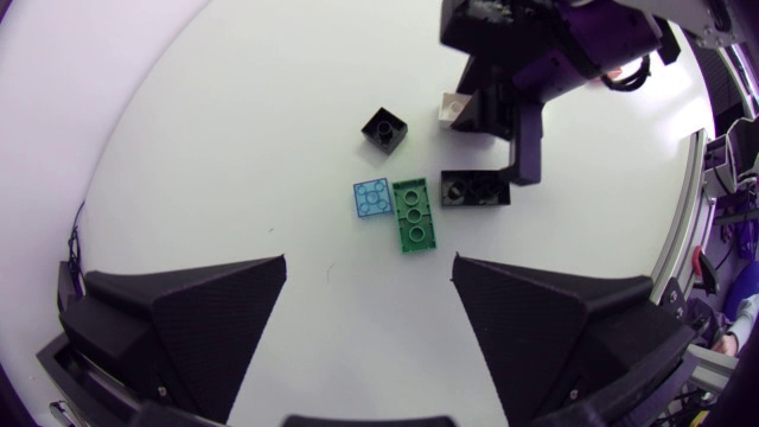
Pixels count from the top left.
> Can you estimate how wide the blue brick actually is (millimeters)? No need to be exact.
~31mm
> what is distance of the blue brick to the camera
Answer in millimeters. No need to be exact.
~241mm
